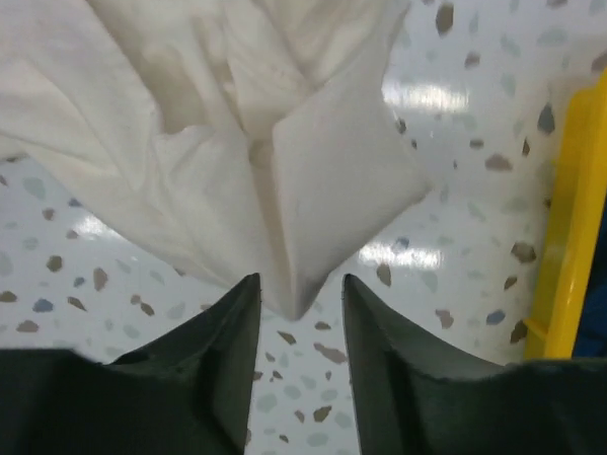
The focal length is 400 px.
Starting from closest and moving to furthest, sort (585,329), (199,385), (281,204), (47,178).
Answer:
(199,385) → (281,204) → (585,329) → (47,178)

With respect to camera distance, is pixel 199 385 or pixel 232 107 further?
pixel 232 107

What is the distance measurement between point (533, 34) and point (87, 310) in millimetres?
405

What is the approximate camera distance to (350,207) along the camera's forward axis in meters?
0.272

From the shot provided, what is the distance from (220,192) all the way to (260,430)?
22.8 cm

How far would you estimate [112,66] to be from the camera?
0.266 meters

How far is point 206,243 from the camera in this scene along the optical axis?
26.5 cm

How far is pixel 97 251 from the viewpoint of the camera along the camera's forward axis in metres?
0.326

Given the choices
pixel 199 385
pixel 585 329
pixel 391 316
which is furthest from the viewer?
pixel 585 329

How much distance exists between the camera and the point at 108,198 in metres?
0.285

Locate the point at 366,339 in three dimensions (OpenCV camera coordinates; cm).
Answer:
(1.4, 2.6, 9.1)

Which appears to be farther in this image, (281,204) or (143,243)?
(143,243)

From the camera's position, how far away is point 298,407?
34.9cm

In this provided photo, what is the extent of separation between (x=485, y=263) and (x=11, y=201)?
15.10 inches

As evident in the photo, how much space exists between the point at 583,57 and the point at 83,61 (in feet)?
1.130

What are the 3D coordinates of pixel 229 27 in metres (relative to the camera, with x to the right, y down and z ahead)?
(-0.052, -0.139, 0.278)

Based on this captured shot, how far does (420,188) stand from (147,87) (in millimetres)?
208

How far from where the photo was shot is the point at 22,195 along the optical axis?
1.043ft

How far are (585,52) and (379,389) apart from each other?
12.21 inches

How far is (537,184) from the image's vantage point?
297 millimetres

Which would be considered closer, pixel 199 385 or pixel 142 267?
pixel 199 385

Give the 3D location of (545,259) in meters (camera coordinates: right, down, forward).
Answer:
(0.183, 0.025, 0.298)

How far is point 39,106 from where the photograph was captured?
0.280 m
